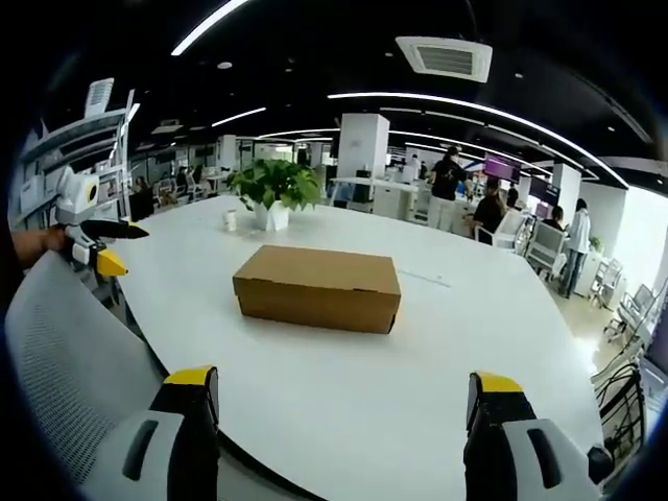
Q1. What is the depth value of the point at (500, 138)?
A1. Close to 419.1 centimeters.

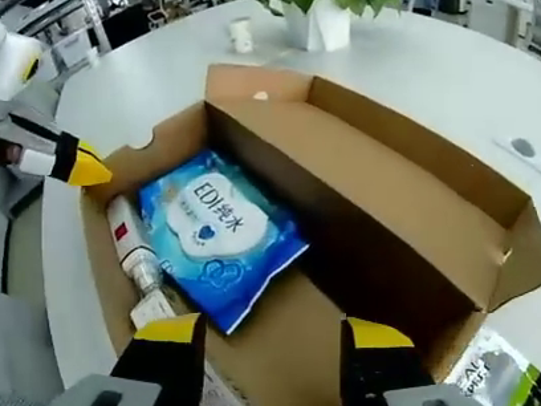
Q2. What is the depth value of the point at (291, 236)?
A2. Close to 20.9 centimeters.

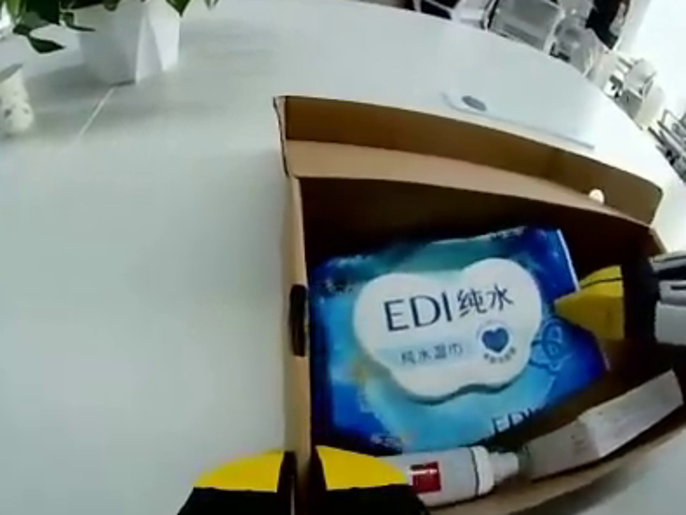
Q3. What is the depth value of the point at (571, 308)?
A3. Close to 18.0 centimeters.

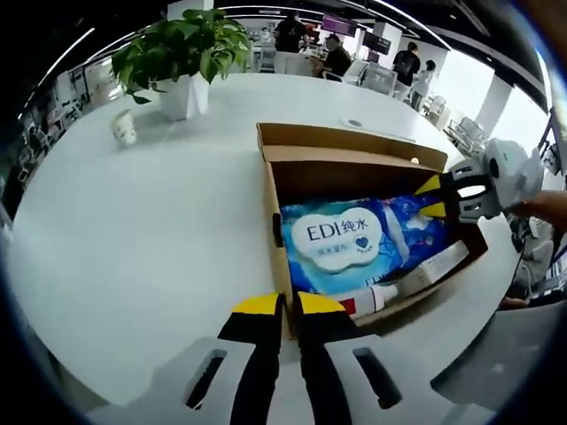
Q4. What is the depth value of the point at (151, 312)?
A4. Close to 14.7 centimeters.

